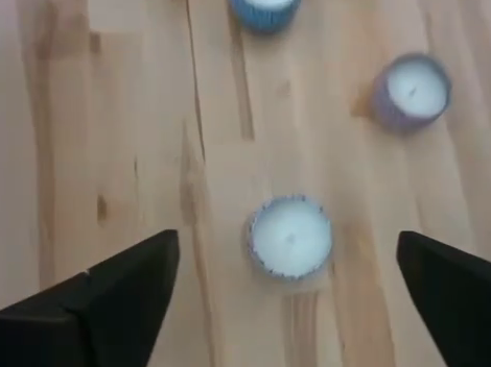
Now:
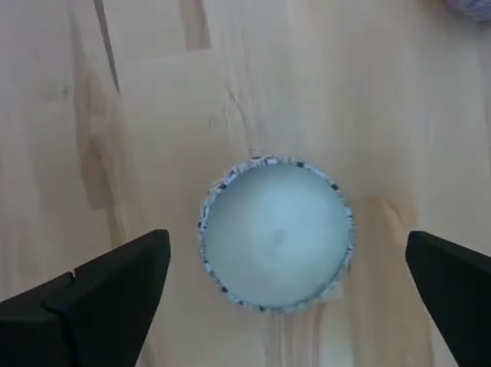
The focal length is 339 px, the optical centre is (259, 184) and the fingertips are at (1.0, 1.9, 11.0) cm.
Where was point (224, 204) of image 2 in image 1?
[262, 219]
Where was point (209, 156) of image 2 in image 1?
[251, 198]
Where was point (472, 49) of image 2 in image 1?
[399, 149]
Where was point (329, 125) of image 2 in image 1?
[320, 184]
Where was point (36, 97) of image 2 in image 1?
[160, 160]
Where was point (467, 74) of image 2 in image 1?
[398, 162]
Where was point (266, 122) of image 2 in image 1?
[284, 182]
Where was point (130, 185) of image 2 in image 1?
[206, 211]
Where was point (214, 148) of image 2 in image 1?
[254, 194]
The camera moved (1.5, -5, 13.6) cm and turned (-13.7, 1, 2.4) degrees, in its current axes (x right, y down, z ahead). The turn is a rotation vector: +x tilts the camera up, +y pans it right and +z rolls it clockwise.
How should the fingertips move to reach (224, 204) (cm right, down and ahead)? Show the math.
In image 1: (262, 219)
Lens distortion: small
Without the rotation = (262, 219) rotated by (13.7, -1, -2.4) degrees = (256, 138)
Disparity in y = 138 - 204 = -66 px
Pixels from centre = 138 - 184 = -46 px
Depth = (focal length × move down - pixels from centre × move ahead) / disparity = (339 × (-5) - (-46) × 13.6) / (-66) = (-1695 - (-625.6)) / (-66) = -1069.4 / (-66) = 16.2 cm
Right of the camera = (x - centre x) × depth / focal length = (224 - 259) × 16.2 / 339 = -1.7 cm
Down from the camera = (y - centre y) × depth / focal length = (204 - 184) × 16.2 / 339 = 1.0 cm
From the fingertips = (right, down, depth) - fingertips = (-1.7, 1.0, 16.2) - (1.0, 1.9, 11.0) = (-2.7, -0.9, 5.2) cm
Between the fingers? no
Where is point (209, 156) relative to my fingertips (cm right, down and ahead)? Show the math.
In image 1: (251, 198)
Lens distortion: small, but the shift is too small to rely on once the turn is undone
Depth by eye ≈ 19.5 cm
Right of the camera = (x - centre x) × depth / focal length = (209 - 259) × 19.5 / 339 = -2.9 cm
Down from the camera = (y - centre y) × depth / focal length = (156 - 184) × 19.5 / 339 = -1.6 cm
From the fingertips = (right, down, depth) - fingertips = (-2.9, -1.6, 19.5) - (1.0, 1.9, 11.0) = (-3.9, -3.5, 8.5) cm
Between the fingers? no
